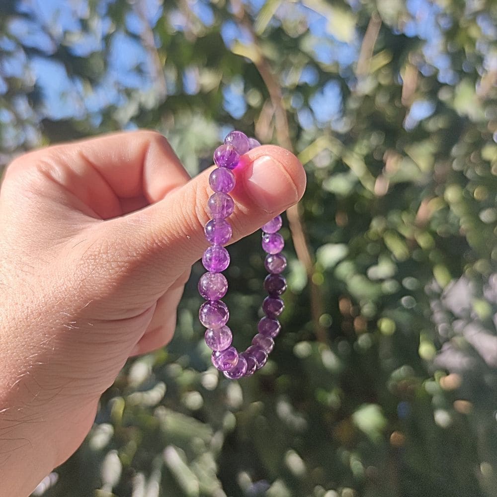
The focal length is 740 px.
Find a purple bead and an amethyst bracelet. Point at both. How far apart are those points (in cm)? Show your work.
Purple bead: pixel (213, 314), depth ≈ 19.6 cm
Amethyst bracelet: pixel (220, 262), depth ≈ 19.1 cm
Difference across the image ≈ 1.4 cm
Depth difference = 19.6 - 19.1 = 0.5 cm
Total distance = √(difference across the image² + depth difference²) = √(1.4² + 0.5²) = 1.5 cm
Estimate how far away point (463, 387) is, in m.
0.26
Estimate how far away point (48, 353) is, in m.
0.19
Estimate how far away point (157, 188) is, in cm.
25.8
